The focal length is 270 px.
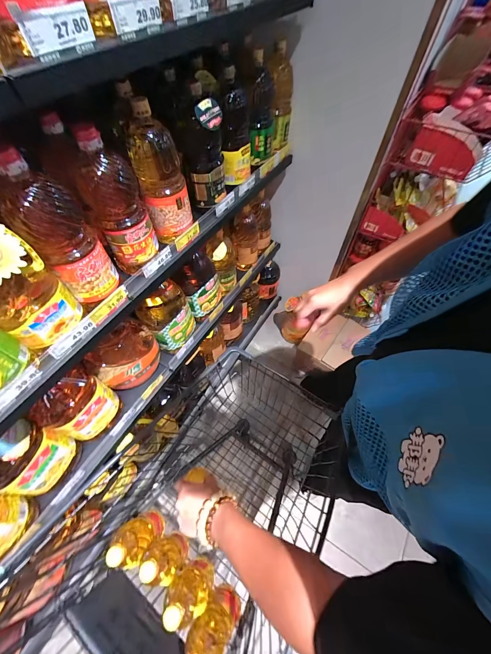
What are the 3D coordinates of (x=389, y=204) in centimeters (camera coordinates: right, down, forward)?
(52.7, -45.0, 98.2)

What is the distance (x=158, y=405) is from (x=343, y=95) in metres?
1.579

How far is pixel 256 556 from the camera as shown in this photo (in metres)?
0.360

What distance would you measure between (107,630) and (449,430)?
740 millimetres

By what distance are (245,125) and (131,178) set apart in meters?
0.402

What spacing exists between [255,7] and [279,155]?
404 mm

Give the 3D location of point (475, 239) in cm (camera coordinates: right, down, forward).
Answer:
(21.6, -8.2, 25.1)

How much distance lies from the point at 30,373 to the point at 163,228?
0.416m

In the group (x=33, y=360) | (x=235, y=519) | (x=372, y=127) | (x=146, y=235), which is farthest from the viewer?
(x=372, y=127)

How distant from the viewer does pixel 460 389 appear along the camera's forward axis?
0.684ft

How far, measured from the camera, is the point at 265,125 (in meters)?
0.797

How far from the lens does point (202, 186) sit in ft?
2.282

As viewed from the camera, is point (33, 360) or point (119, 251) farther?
point (119, 251)

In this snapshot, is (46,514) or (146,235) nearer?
(146,235)

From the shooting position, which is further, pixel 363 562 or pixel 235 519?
pixel 363 562

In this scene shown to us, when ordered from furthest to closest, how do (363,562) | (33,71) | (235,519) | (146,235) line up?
(363,562), (146,235), (235,519), (33,71)

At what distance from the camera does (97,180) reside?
464mm

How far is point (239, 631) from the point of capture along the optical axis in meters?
0.682

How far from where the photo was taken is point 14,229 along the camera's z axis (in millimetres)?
401

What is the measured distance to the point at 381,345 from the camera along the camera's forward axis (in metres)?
0.402

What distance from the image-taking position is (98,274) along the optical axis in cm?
51.4

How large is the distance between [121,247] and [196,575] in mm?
796

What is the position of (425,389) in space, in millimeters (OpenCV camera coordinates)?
(165, 58, 245)
